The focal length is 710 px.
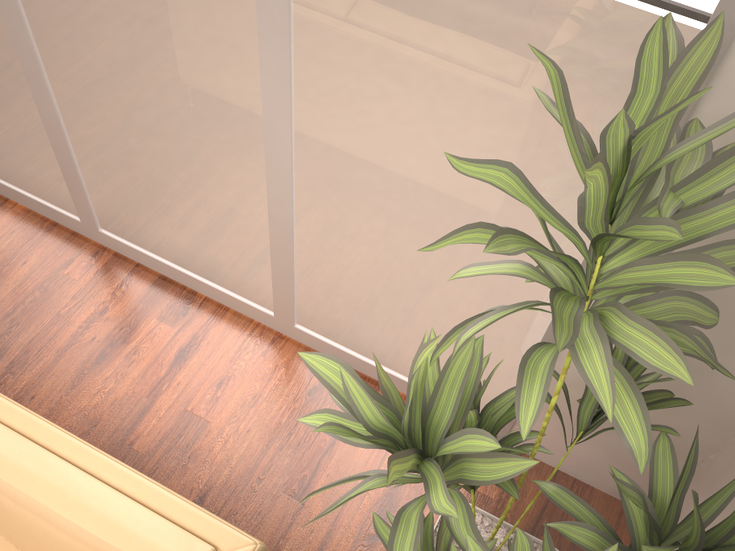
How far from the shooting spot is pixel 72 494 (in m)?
1.76

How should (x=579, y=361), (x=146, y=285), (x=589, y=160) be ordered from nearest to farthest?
1. (x=579, y=361)
2. (x=589, y=160)
3. (x=146, y=285)

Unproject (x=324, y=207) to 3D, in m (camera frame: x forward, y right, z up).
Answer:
(2.34, -0.14, 0.22)

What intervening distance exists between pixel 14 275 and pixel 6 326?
0.28 metres

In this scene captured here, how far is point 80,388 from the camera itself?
9.36 ft

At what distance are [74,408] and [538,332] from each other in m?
1.83

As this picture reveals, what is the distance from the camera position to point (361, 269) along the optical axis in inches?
97.4

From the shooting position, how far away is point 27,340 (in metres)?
2.97

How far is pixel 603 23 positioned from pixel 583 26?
41mm

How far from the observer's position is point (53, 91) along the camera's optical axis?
261cm

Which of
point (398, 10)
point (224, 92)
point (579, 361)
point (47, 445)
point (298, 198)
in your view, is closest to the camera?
point (579, 361)

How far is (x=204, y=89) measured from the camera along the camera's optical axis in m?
2.22

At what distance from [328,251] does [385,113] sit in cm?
68

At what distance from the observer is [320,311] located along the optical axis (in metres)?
2.80

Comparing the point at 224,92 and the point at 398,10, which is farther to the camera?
the point at 224,92

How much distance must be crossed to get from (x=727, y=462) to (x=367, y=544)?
1.24m

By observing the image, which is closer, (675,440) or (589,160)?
(589,160)

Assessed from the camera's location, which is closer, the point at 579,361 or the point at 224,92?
the point at 579,361

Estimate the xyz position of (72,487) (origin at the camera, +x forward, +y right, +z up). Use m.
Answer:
(1.77, -0.76, -0.54)

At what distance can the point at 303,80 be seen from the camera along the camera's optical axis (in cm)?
200

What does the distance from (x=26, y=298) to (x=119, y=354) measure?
0.53m

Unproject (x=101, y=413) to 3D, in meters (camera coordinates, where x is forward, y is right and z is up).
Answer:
(2.79, -1.06, -0.55)

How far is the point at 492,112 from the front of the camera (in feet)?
5.83
